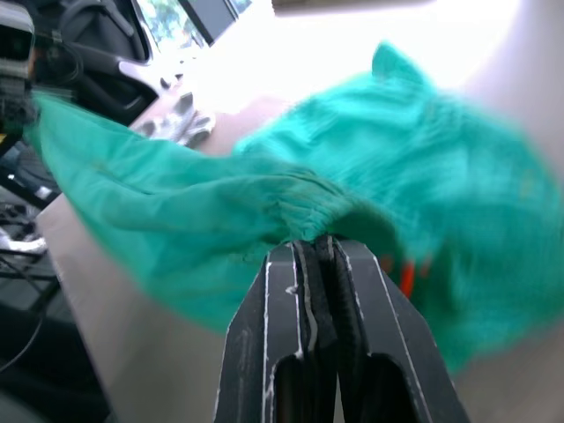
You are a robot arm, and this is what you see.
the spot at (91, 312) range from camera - 40 centimetres
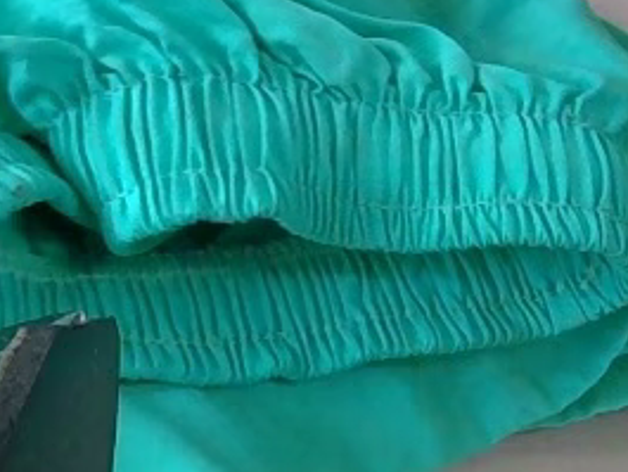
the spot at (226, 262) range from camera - 15 centimetres
